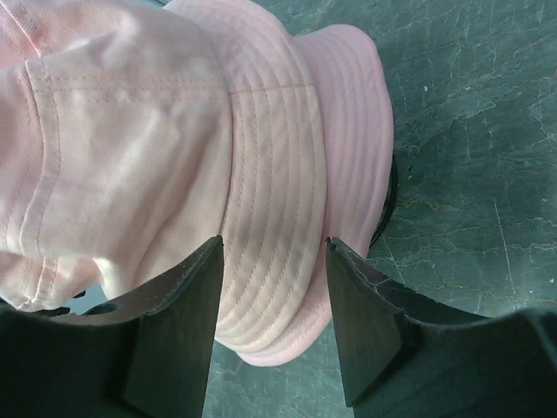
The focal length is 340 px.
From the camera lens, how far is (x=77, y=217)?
0.447ft

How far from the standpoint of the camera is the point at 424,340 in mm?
51

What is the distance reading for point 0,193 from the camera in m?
0.135

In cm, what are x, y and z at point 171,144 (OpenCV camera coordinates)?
(-4.6, -2.8, 14.6)

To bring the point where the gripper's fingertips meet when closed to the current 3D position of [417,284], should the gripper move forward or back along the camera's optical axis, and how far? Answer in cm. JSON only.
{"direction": "forward", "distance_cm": 11.1}

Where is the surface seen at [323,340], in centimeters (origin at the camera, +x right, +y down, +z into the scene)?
(4.4, 12.6, 32.9)

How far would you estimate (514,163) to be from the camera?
21.9 centimetres

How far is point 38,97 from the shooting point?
13.6cm

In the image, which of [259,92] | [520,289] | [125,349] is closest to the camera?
[125,349]

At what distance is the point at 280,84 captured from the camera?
0.539 ft

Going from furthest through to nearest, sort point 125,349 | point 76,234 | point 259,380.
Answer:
1. point 259,380
2. point 76,234
3. point 125,349

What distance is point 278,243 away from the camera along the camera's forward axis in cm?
16.1

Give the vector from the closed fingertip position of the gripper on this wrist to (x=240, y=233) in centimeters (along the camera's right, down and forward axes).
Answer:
(-1.6, -0.6, 0.9)

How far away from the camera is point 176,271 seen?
104mm

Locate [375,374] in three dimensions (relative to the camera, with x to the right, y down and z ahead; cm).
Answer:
(2.2, 3.7, 7.6)

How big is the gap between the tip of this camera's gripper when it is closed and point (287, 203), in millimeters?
23

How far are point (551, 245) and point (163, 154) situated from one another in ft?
0.724

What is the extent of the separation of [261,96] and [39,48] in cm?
9.8

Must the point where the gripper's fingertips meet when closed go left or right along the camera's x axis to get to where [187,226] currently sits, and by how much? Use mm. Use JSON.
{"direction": "left", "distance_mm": 40}

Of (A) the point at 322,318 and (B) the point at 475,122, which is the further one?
(B) the point at 475,122

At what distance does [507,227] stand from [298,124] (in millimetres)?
158

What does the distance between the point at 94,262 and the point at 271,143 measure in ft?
0.306

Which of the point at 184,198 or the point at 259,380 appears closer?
the point at 184,198

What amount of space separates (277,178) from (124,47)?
0.291ft

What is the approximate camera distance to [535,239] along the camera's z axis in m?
0.204

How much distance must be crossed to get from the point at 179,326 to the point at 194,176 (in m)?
0.087

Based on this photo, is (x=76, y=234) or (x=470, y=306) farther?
(x=470, y=306)
